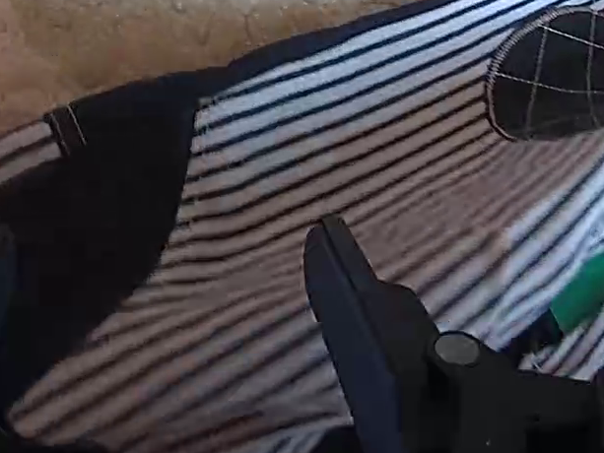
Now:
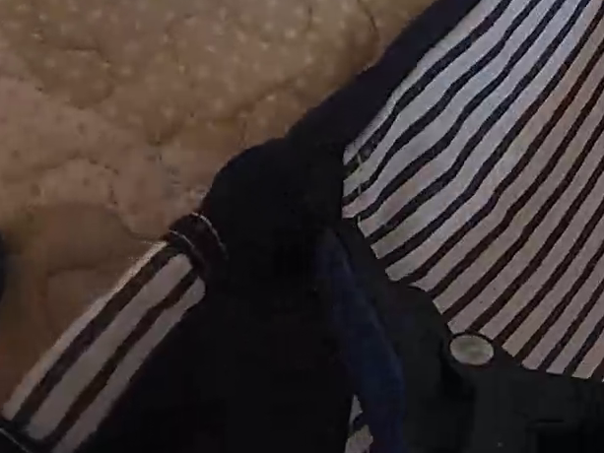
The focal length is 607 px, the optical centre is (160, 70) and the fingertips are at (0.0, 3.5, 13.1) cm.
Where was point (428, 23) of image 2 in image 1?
[288, 46]
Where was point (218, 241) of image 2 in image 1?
[77, 129]
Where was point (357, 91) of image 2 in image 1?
[217, 72]
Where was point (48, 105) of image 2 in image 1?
[26, 53]
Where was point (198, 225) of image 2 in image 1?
[67, 114]
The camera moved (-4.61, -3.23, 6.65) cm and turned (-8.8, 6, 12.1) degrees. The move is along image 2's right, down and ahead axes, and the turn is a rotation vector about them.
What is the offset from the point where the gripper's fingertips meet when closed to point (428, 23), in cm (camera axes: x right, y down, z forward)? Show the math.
Same point in image 1: (288, 46)
Lens distortion: large, but it mostly cancels out here
With the camera's turn undone = (288, 46) rotated by (8.8, -6, -12.1) degrees = (207, -67)
Shift in x = 207 - 428 = -221 px
Pixels from centre = 207 - 160 = 47 px
Depth = (focal length × move right - pixels from centre × move ahead) / shift = (607 × (-4.61) - 47 × 6.65) / (-221) = (-2798.27 - 312.55) / (-221) = -3110.82 / (-221) = 14.1 cm
Right of the camera ≈ 6.7 cm
Down from the camera ≈ -1.2 cm
From the fingertips = (right, down, depth) - fingertips = (6.7, -1.2, 14.1) - (0.0, 3.5, 13.1) = (6.7, -4.7, 1.0) cm
Between the fingers? no
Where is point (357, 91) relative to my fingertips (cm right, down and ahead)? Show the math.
Same point in image 1: (217, 72)
Lens distortion: small
With the camera's turn undone = (217, 72) rotated by (8.8, -6, -12.1) degrees = (143, -27)
Shift in x = 143 - 357 = -214 px
Pixels from centre = 143 - 160 = -17 px
Depth = (focal length × move right - pixels from centre × move ahead) / shift = (607 × (-4.61) - (-17) × 6.65) / (-214) = (-2798.27 - (-113.05)) / (-214) = -2685.22 / (-214) = 12.5 cm
Right of the camera = (x - centre x) × depth / focal length = (357 - 160) × 12.5 / 607 = 4.1 cm
Down from the camera = (y - centre y) × depth / focal length = (91 - 70) × 12.5 / 607 = 0.4 cm
From the fingertips = (right, down, depth) - fingertips = (4.1, 0.4, 12.5) - (0.0, 3.5, 13.1) = (4.1, -3.1, -0.6) cm
Between the fingers? no
